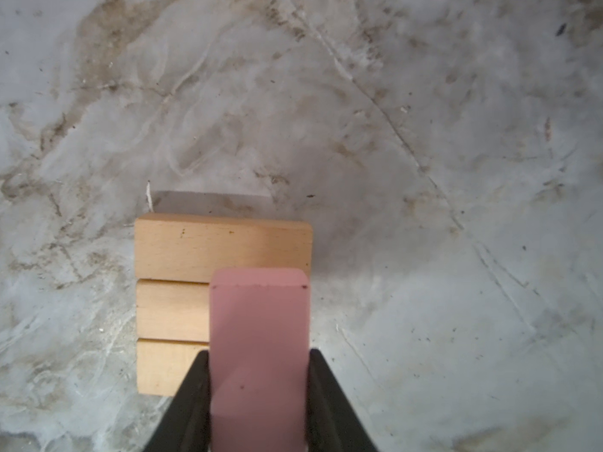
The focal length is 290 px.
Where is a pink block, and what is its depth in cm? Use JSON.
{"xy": [258, 300], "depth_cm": 8.6}
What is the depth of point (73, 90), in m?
0.128
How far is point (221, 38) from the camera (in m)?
0.123
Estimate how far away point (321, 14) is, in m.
0.121
